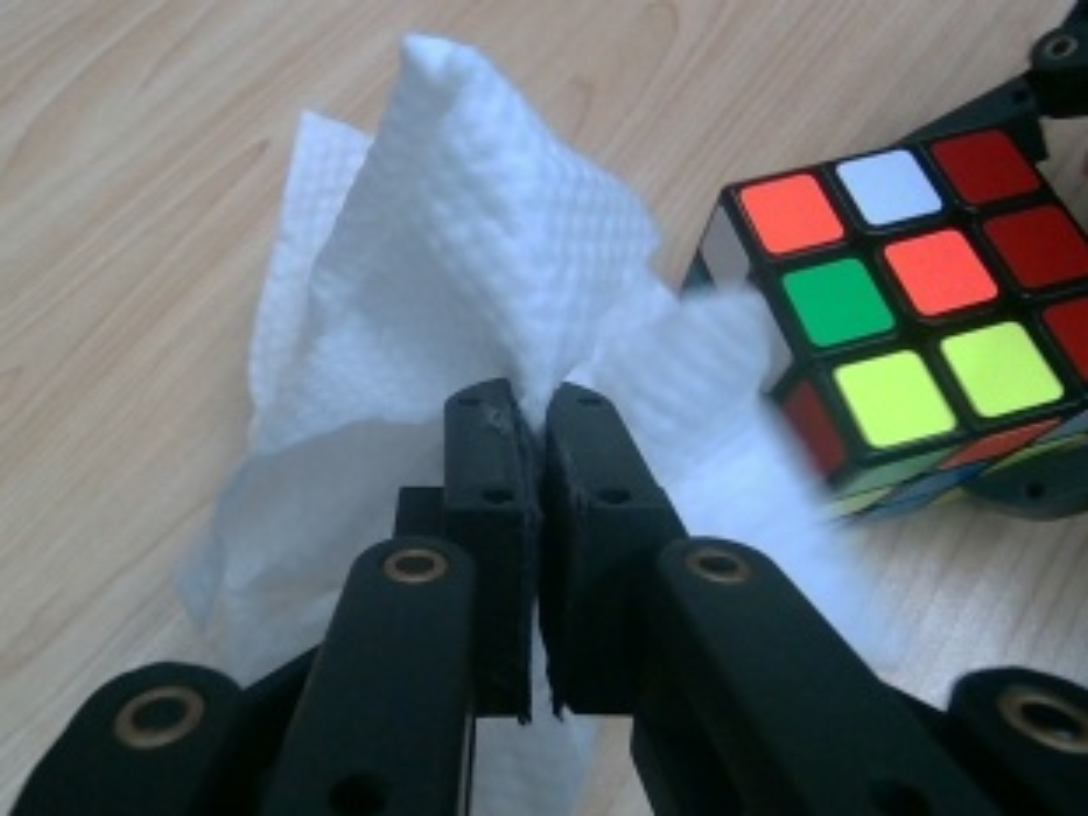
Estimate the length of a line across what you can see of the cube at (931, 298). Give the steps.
Actual size ≈ 5.7 cm
Opposite edges: (779, 397), (1064, 214)
Size in pixels = √((1064 − 779)² + (397 − 214)²) = 339 px
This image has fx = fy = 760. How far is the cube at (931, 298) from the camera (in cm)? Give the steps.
Depth = focal length × actual size ÷ size in pixels = 760 × 5.7 ÷ 339 = 12.8 cm
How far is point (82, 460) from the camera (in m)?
0.182
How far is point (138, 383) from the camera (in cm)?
19.0
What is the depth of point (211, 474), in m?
0.179
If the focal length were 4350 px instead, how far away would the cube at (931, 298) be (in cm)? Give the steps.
Depth = focal length × actual size ÷ size in pixels = 4350 × 5.7 ÷ 339 = 73.1 cm
